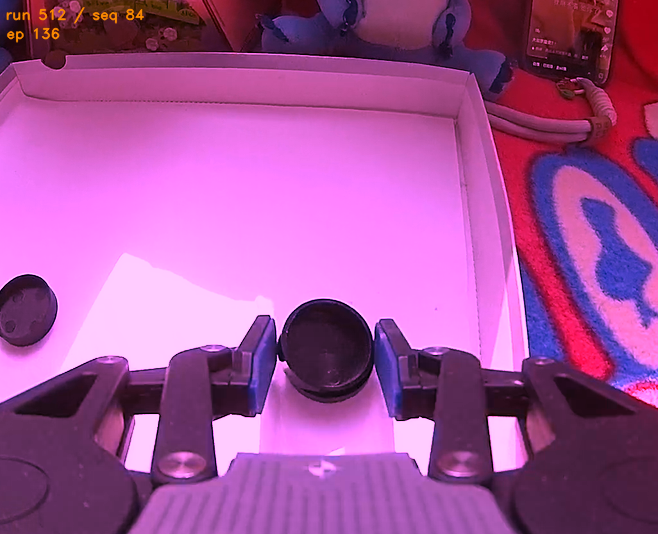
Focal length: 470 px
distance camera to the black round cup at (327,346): 16.5 cm.
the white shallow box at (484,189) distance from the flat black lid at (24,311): 21.3 cm.
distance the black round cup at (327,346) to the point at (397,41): 18.7 cm.
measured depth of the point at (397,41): 25.5 cm.
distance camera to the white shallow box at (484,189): 20.6 cm.
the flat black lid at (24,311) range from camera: 18.0 cm.
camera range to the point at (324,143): 24.6 cm.
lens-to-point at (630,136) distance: 26.3 cm.
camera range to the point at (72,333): 18.2 cm.
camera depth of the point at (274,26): 25.2 cm.
